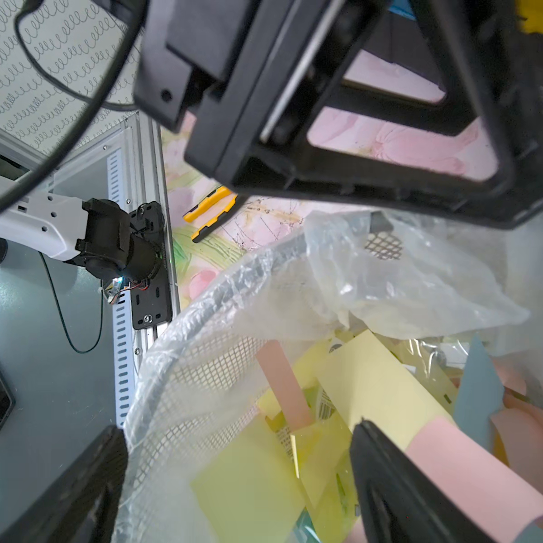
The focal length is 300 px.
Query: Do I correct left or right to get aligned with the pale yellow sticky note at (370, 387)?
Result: right
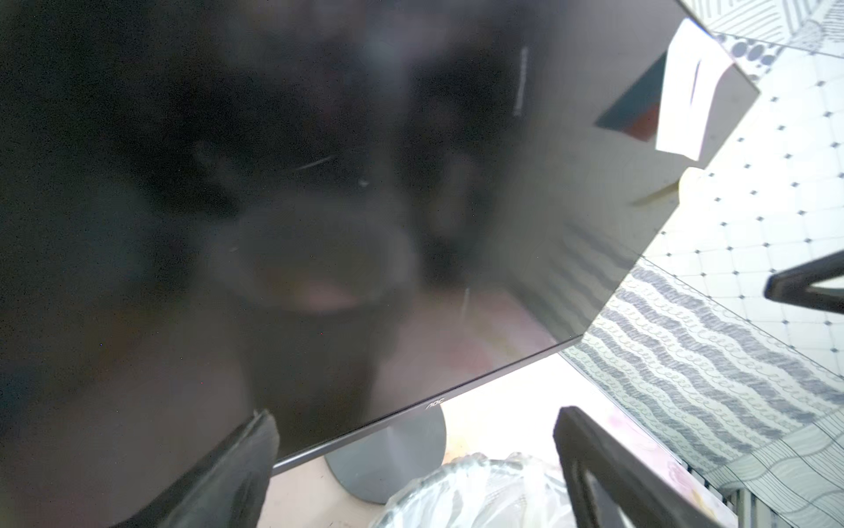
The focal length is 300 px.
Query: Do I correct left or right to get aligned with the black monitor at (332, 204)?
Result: left
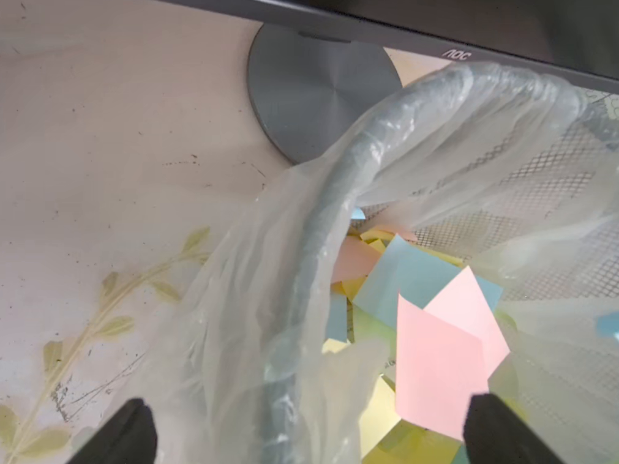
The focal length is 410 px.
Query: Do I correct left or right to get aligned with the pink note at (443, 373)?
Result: right
